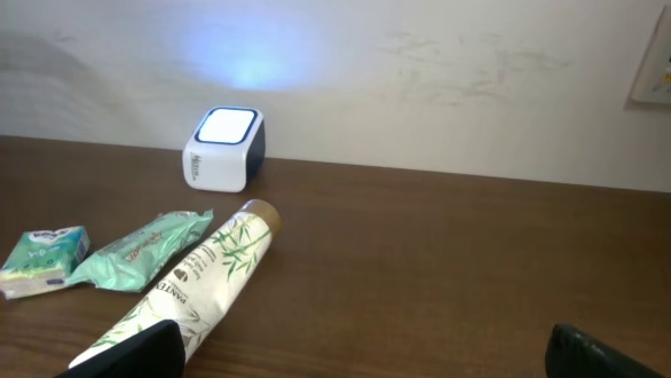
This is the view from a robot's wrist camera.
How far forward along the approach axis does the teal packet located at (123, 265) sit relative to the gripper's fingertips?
I'd say 199 millimeters.
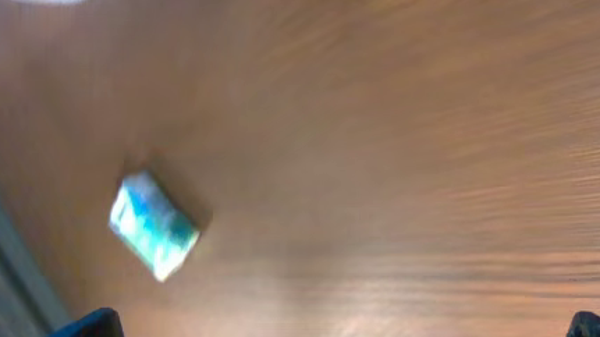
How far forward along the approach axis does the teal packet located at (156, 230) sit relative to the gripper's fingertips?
I'd say 244 millimeters.
